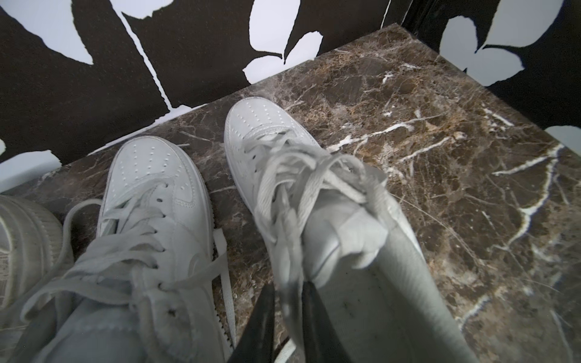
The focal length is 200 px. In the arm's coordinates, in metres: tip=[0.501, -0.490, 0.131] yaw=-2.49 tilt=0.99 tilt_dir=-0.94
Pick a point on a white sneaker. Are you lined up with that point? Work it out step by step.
White sneaker: at (146, 266)
Where the gripper would land if lowered vertically: (285, 291)
Error right in the picture ≈ -0.070 m
Error up in the picture ≈ 0.011 m
Picture right, in the arm's axes = (cos(yaw), sin(yaw)) = (cos(-2.49), sin(-2.49)) = (-0.795, -0.606)
Picture up, in the arm's axes = (-sin(yaw), cos(yaw)) = (0.606, -0.795)
Move = error right · picture right + error up · picture up = -0.070 · (-0.795, -0.606) + 0.011 · (0.606, -0.795) = (0.062, 0.034) m
Target = tip + move = (0.501, -0.490) + (0.062, 0.034) = (0.563, -0.456) m
Length of the move = √(0.062² + 0.034²) = 0.071 m
Lined up (within 0.02 m)? 0.071 ≥ 0.02, so no
